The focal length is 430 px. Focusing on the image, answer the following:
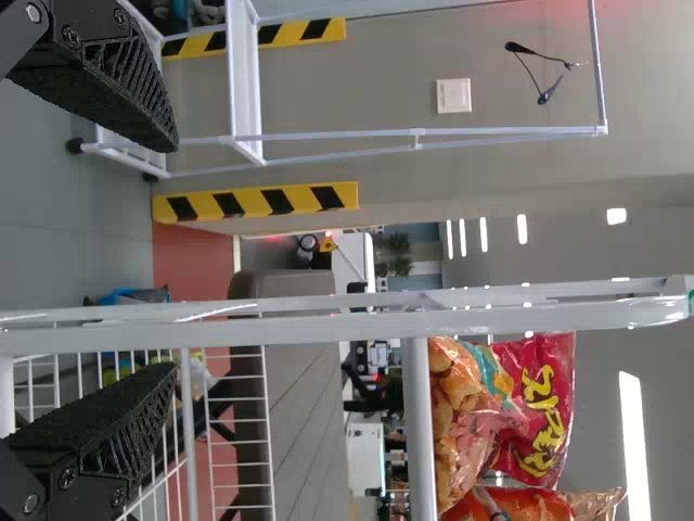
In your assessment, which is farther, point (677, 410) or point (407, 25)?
point (677, 410)

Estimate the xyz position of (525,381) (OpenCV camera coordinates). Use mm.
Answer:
(170, 119, 403)

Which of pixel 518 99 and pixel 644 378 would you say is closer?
pixel 518 99

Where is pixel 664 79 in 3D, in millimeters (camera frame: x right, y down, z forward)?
(1082, -601, 1435)

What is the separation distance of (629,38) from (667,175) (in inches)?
19.32

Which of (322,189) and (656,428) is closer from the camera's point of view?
(322,189)

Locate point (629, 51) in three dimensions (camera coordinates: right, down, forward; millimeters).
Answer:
(977, -707, 1454)

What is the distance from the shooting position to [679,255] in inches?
94.22

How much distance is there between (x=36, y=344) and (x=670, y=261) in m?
3.009

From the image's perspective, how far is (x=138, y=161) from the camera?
4.661 ft

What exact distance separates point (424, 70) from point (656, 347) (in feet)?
7.576

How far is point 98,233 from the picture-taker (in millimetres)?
1316

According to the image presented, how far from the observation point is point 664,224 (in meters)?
2.525

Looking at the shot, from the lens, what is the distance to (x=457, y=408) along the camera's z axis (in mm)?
361

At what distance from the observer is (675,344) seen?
244.2 centimetres

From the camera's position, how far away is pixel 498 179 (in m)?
1.498

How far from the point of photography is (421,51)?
1521mm

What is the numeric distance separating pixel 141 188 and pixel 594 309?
1.594m

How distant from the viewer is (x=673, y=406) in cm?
245.6

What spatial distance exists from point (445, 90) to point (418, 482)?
140.3 centimetres

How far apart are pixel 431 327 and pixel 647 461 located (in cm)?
330.8
